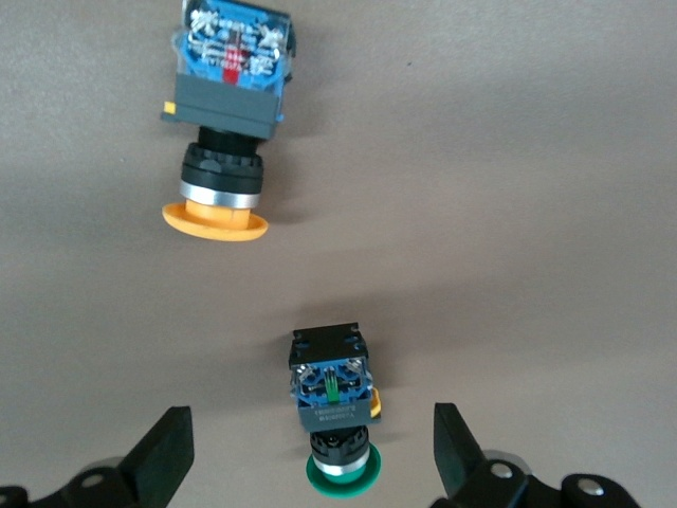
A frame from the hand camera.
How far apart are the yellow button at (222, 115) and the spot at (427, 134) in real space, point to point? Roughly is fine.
8 cm

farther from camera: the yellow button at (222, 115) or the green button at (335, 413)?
the green button

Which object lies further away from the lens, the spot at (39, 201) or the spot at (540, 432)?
the spot at (540, 432)

